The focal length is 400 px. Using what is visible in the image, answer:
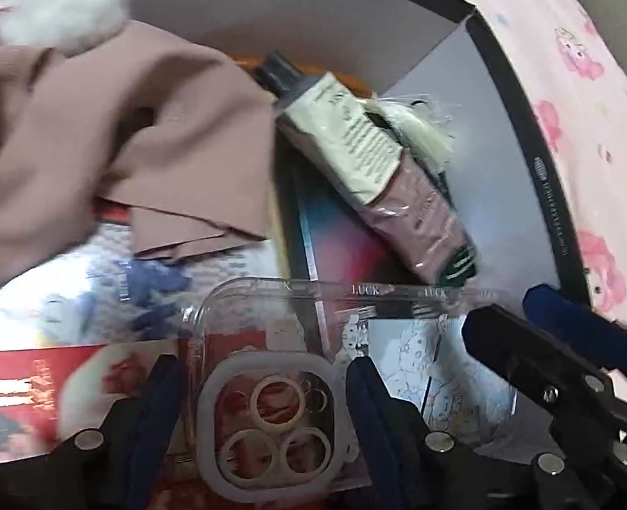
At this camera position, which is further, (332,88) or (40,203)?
(332,88)

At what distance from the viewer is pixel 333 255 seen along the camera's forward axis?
0.517 feet

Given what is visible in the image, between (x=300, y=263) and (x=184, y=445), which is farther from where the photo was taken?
(x=300, y=263)

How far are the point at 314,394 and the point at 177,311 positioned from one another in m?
0.053

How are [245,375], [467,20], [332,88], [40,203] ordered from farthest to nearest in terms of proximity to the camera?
[467,20] > [332,88] > [245,375] > [40,203]

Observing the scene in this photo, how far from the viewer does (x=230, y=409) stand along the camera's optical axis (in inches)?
4.54

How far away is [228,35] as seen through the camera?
0.159m

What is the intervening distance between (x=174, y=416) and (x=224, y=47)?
0.525 feet

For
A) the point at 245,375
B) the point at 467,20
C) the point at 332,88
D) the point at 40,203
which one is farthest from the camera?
the point at 467,20

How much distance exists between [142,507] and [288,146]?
13.4cm

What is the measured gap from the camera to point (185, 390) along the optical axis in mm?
113

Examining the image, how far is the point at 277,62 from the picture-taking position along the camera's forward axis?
14.0cm

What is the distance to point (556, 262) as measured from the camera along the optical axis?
0.524 ft

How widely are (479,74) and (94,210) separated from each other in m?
0.195

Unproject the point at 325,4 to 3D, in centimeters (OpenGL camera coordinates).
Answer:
(0.9, 11.7, -15.8)

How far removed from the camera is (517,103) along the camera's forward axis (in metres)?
0.168

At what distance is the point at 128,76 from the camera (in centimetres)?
9.7

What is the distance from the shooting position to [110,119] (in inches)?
3.91

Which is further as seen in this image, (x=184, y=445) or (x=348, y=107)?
(x=348, y=107)

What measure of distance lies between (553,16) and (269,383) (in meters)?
0.543

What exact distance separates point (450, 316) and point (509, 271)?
0.054 m

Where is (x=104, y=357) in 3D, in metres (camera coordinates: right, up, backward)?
(-0.064, -0.032, -0.107)

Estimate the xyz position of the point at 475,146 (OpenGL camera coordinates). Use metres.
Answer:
(0.088, 0.058, -0.195)
